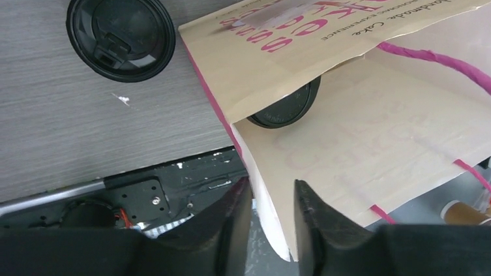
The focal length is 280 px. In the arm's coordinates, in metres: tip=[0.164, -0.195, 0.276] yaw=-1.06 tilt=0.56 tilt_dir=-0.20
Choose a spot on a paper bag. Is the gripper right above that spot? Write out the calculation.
Paper bag: at (400, 117)
Where the gripper would land: (198, 78)
Error right in the image ~ 0.158 m
Error up in the image ~ -0.008 m
Image right, in the arm's axes = (cos(yaw), sin(yaw)) = (cos(-1.06), sin(-1.06)) = (0.489, -0.872)
Image up, in the arm's axes = (-sin(yaw), cos(yaw)) = (0.872, 0.489)
Move = error right * image right + error up * image up = 0.158 * (0.489, -0.872) + (-0.008) * (0.872, 0.489) = (0.070, -0.142) m
New position = tip + move = (0.164, -0.195) + (0.070, -0.142) = (0.234, -0.337) m
Distance to move = sqrt(0.070**2 + (-0.142)**2) = 0.158 m
Lined up (within 0.02 m)? 0.158 >= 0.02, so no
